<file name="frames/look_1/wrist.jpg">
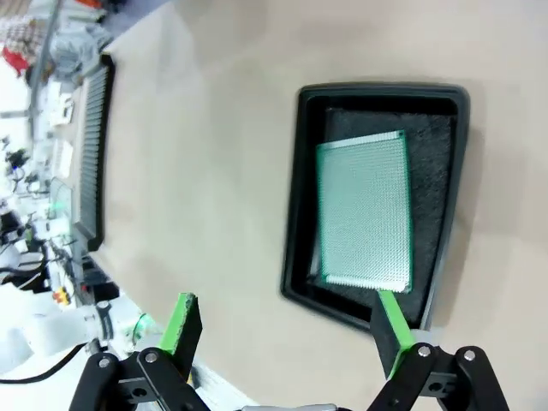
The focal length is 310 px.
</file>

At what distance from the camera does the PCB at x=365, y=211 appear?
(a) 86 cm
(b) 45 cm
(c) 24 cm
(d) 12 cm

(c)

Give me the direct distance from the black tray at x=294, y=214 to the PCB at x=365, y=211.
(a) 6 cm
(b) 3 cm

(a)

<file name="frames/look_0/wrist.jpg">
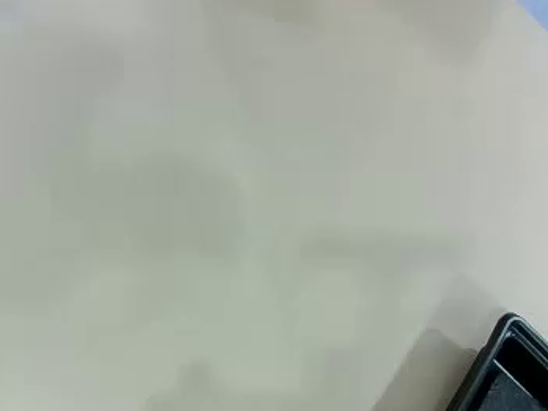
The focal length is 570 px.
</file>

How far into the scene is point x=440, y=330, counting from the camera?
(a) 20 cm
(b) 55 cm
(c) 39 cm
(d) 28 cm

(d)

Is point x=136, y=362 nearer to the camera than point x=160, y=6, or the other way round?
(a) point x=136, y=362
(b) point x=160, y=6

(a)

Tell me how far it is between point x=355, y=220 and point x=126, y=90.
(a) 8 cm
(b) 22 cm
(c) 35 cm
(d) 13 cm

(d)

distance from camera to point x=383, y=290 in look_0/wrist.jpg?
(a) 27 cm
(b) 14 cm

(a)

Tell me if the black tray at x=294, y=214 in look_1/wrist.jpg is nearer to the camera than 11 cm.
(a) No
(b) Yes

(a)

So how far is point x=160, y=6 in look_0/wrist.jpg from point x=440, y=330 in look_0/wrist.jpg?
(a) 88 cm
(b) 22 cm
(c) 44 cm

(b)

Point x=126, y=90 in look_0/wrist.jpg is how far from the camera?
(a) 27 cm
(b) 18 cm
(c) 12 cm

(a)

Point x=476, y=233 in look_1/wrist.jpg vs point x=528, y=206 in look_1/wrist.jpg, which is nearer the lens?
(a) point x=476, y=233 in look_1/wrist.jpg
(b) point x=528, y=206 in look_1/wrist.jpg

(b)

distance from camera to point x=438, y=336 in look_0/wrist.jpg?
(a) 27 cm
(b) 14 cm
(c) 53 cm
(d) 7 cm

(a)

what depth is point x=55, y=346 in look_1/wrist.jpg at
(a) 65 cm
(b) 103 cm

(a)

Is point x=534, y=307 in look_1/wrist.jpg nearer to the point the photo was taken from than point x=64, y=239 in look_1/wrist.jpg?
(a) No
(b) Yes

(b)

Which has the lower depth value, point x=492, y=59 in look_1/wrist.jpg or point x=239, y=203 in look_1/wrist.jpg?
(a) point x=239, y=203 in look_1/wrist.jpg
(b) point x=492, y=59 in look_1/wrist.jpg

(b)

